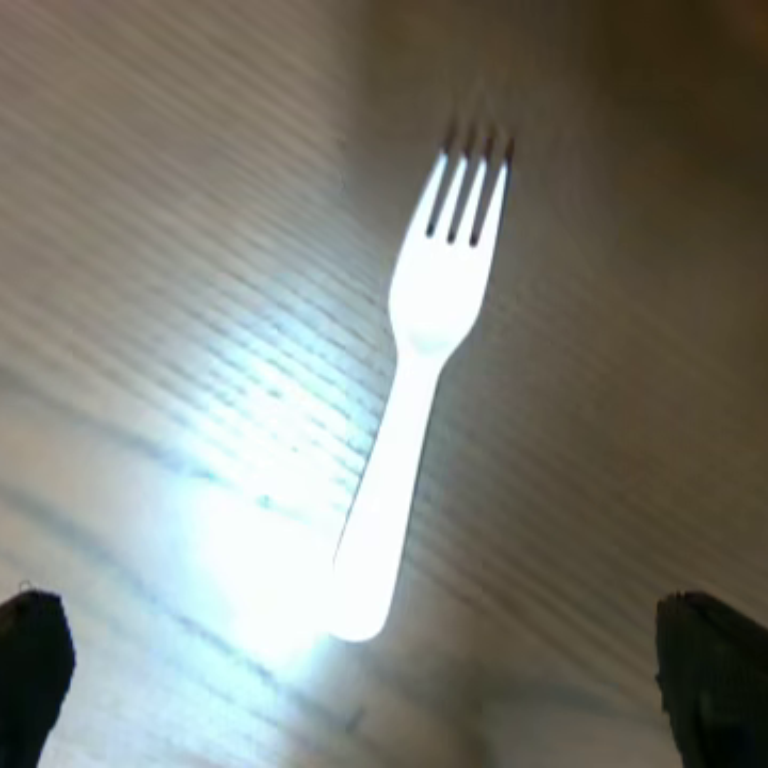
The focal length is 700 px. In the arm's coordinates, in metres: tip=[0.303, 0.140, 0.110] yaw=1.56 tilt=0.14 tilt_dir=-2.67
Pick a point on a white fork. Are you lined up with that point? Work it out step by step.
White fork: at (442, 267)
Where the gripper would land: (375, 366)
Offset right in the picture ≈ 0.018 m
Offset up in the picture ≈ 0.030 m
Picture right, in the arm's axes = (cos(yaw), sin(yaw)) = (cos(1.56), sin(1.56)) = (0.011, 1.000)
Picture up, in the arm's axes = (-sin(yaw), cos(yaw)) = (-1.000, 0.011)
Move = offset right × picture right + offset up × picture up = 0.018 × (0.011, 1.000) + 0.030 × (-1.000, 0.011) = (-0.030, 0.018) m
Goal = tip + move = (0.303, 0.140) + (-0.030, 0.018) = (0.273, 0.158) m
Distance to move = √((-0.030)² + 0.018²) = 0.035 m
Lined up (within 0.02 m)? 0.035 ≥ 0.02, so no
